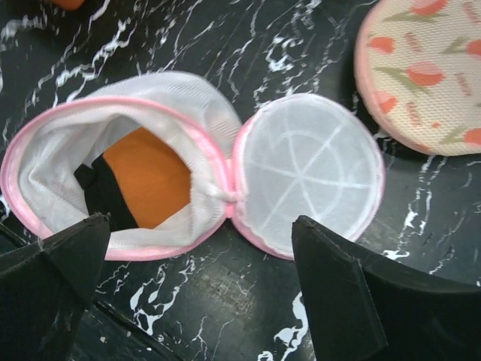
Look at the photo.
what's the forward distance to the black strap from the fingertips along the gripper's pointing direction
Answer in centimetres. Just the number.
11.3

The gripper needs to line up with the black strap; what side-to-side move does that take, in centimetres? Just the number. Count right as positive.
-10.0

